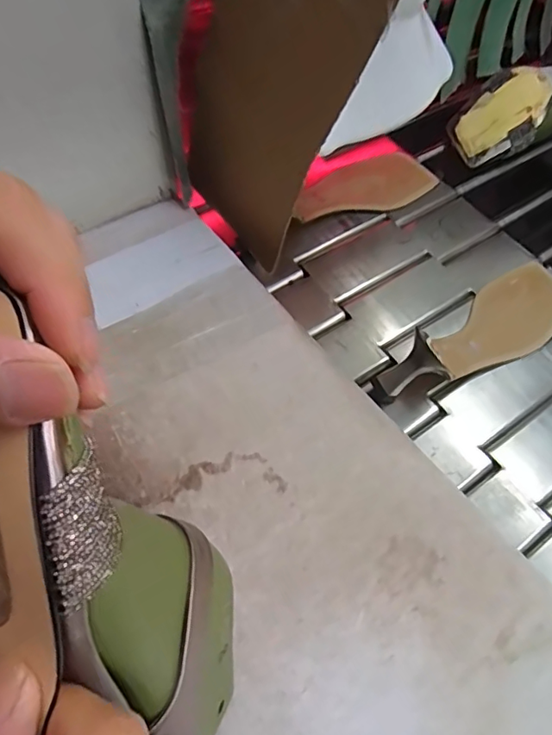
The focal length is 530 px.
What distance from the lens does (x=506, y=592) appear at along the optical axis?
1.053ft

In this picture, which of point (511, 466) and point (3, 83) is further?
point (511, 466)

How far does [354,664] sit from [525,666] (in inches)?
4.12

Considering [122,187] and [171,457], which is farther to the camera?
[122,187]

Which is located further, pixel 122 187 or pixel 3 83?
pixel 122 187

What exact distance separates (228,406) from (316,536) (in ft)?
0.375

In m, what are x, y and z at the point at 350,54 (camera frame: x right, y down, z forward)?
(0.046, -0.190, 0.347)

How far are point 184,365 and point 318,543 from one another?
0.546ft

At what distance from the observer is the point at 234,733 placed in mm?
275

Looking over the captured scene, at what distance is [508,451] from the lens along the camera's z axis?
1.450ft

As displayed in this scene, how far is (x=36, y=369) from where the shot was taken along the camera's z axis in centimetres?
12.8

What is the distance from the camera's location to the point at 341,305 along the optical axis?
1.708 ft

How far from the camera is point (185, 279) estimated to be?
448 millimetres

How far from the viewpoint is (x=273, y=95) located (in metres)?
0.398

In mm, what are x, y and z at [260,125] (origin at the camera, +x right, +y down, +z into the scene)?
(-11, -178, 416)

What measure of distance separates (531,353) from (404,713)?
1.139 ft

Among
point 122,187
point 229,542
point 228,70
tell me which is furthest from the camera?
point 122,187

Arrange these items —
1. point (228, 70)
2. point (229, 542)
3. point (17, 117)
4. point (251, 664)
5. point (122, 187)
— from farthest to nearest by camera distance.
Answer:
point (122, 187)
point (228, 70)
point (17, 117)
point (229, 542)
point (251, 664)

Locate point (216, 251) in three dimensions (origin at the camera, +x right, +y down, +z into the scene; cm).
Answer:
(-5.1, -9.8, 47.0)

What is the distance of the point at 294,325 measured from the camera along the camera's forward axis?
0.427 meters

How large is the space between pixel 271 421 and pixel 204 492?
7.1 cm

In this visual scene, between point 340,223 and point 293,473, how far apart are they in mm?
317

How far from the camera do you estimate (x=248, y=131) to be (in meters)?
0.425
